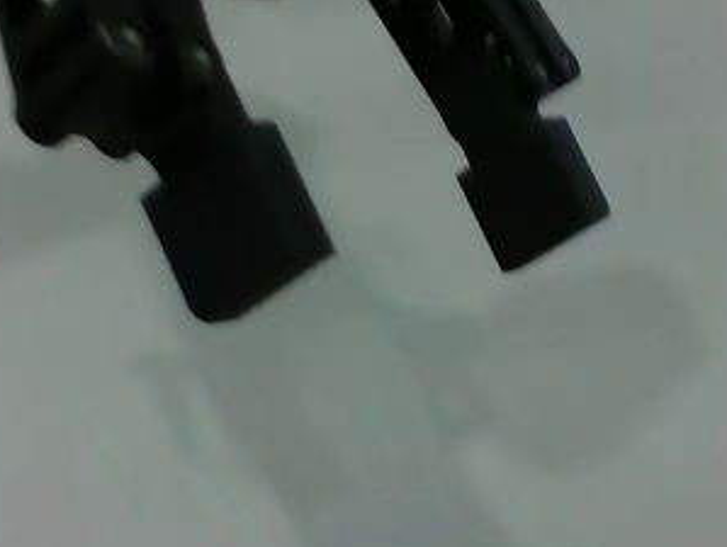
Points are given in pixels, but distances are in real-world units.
So how far is the spot at 477,453 from the spot at 380,419? Roughly is fine.
0.03 m

So is the spot at 380,419 further from the camera than 0.9 m, would you say?
1: Yes
2: No
2: No

Need the farther of the spot at 657,8 and the spot at 579,545 from the camera.
1: the spot at 657,8
2: the spot at 579,545
1: the spot at 657,8

What's the camera's distance to the spot at 477,453?
1: 0.42 m
2: 0.90 m
1: 0.42 m

In terms of depth, which comes first from the camera: the spot at 453,543 or the spot at 674,351?
1: the spot at 674,351
2: the spot at 453,543
2: the spot at 453,543

What's the depth to the spot at 725,521?
1: 0.41 m
2: 0.28 m
3: 0.59 m
4: 0.85 m
1: 0.41 m

Estimate, in the real 3D scene, the distance from the spot at 674,351 to the spot at 657,8.
1: 0.11 m
2: 0.16 m
3: 0.22 m
3: 0.22 m

